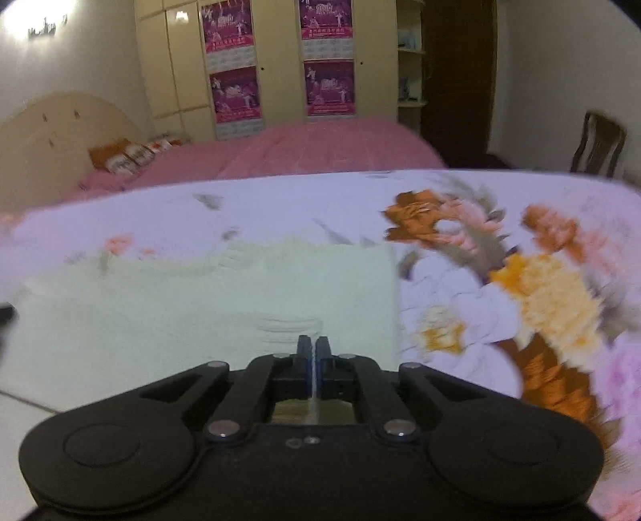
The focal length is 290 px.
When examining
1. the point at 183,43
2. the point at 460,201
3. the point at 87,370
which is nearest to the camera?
the point at 87,370

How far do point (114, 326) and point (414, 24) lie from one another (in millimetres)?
3004

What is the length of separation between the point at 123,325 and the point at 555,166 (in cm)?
281.4

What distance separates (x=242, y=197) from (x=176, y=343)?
22.1 centimetres

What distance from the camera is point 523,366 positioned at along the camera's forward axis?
0.490 ft

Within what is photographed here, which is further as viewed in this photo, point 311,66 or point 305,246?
point 311,66

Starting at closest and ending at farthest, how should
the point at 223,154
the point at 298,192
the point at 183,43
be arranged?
the point at 298,192 → the point at 223,154 → the point at 183,43

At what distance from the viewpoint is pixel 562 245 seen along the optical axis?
23.3cm

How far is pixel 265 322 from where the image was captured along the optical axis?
0.636 ft

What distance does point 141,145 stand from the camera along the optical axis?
65.61 inches

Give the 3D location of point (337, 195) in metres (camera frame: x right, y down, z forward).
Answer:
(0.028, -0.090, 0.339)

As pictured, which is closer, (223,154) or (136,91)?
(223,154)

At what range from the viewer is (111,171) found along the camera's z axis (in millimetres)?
1416

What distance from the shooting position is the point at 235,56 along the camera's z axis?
1.83 meters

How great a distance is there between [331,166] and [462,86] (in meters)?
2.29

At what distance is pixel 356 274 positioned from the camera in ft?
0.73

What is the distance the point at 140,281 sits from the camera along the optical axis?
0.791ft

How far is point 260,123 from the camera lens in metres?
2.20

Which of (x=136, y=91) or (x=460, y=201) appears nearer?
(x=460, y=201)

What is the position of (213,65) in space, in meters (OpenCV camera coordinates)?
(-0.787, -1.639, 1.864)

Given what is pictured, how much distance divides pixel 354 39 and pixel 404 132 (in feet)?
3.24

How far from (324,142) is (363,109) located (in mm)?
1053

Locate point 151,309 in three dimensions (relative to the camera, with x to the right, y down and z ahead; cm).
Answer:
(-12.6, 2.8, 21.0)
